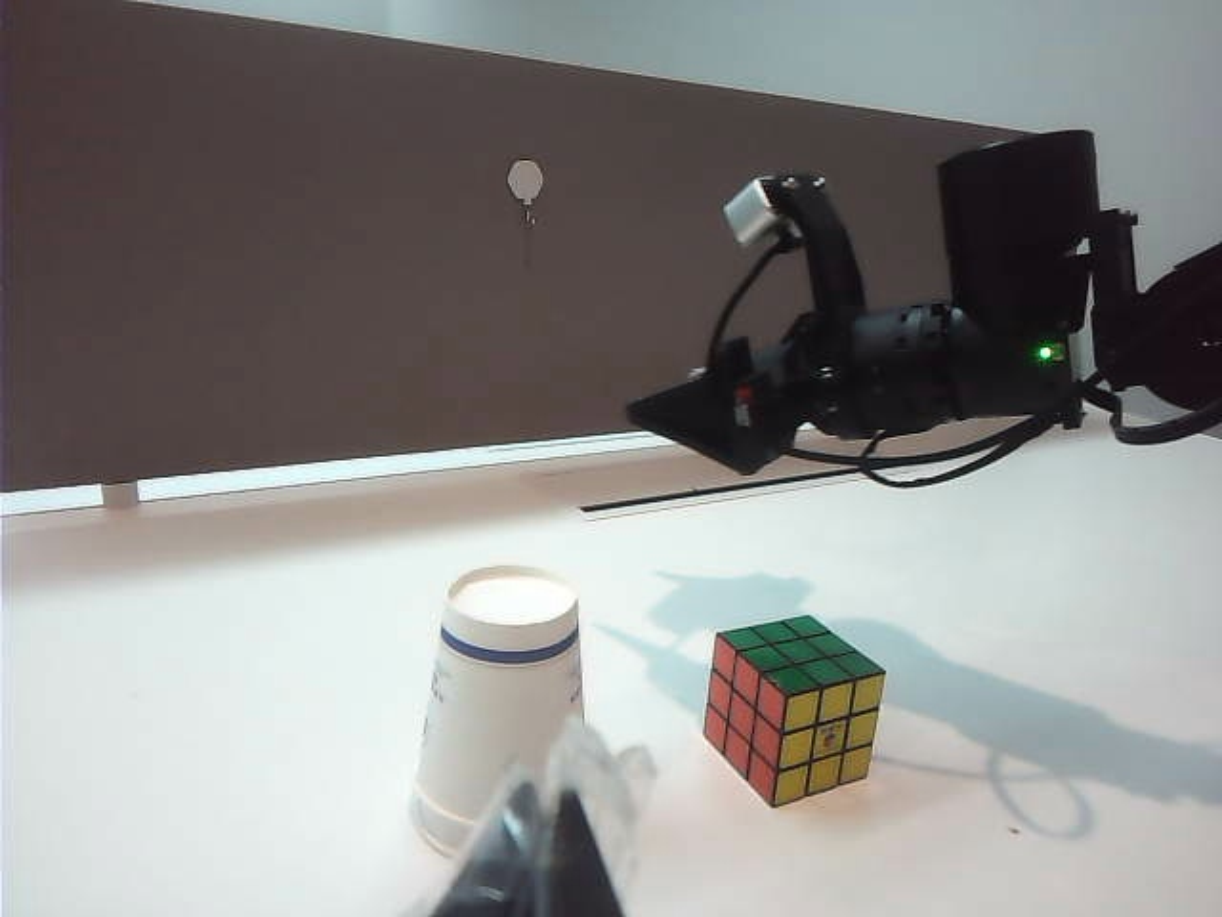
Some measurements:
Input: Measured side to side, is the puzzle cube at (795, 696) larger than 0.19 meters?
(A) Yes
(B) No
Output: B
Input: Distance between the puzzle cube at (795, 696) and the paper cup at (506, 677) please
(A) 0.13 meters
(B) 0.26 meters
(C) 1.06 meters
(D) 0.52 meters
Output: A
